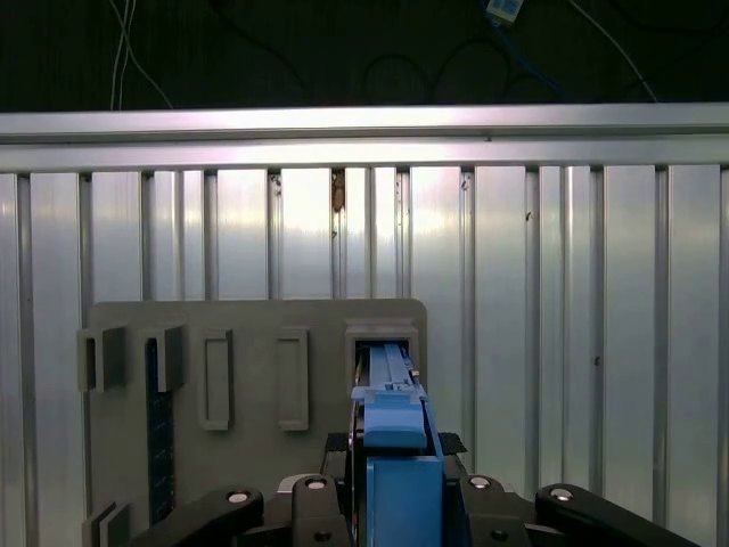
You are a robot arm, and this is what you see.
Input: Report the depth value at point (510, 279). Give it in metres.
Output: 0.280 meters
Input: Report the depth value at point (611, 29). Give it in metres.
Output: 1.095 meters
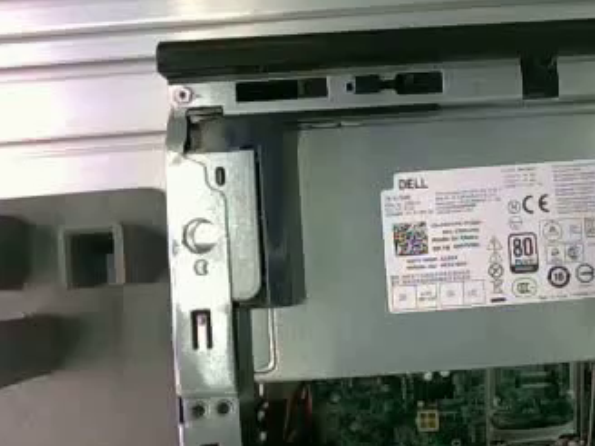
Input: Report the depth value at point (363, 269). Give it in metres.
Output: 0.218 meters
Input: Report the depth value at point (292, 138). Give it in metres.
Output: 0.221 meters
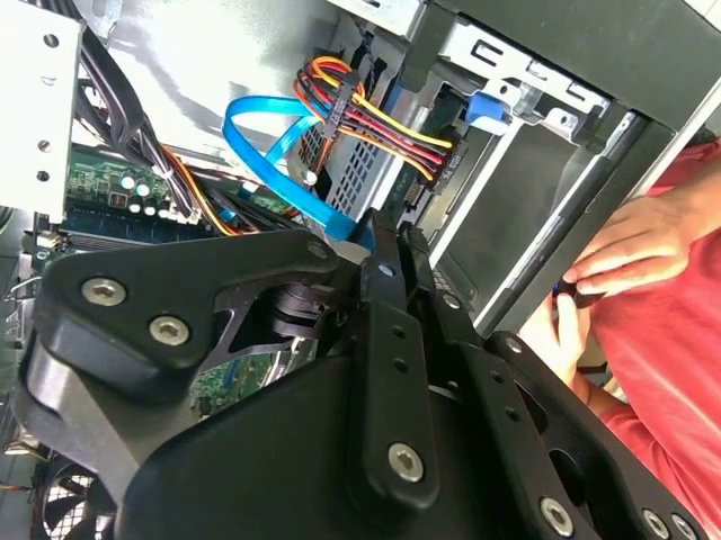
Input: Report the depth value at point (92, 258). Give it in metres.
Output: 0.074 meters
Input: Report the depth value at point (397, 372). Give it in metres.
Output: 0.079 meters
